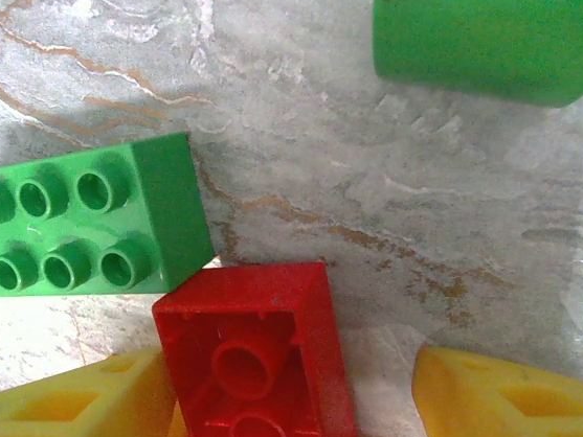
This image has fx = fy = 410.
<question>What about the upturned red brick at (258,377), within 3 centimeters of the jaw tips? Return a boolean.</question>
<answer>True</answer>
